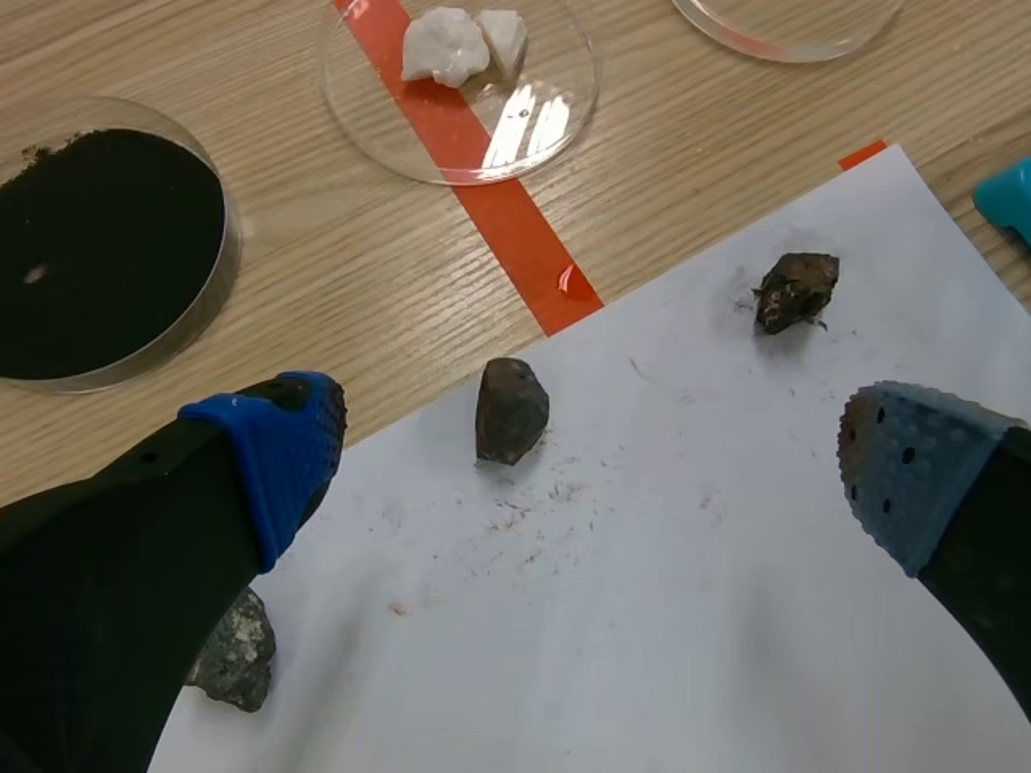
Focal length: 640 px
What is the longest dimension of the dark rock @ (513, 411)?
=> That's around 0.028 metres.
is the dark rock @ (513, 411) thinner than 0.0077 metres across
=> No
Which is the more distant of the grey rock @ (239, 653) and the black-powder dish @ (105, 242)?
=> It would be the black-powder dish.
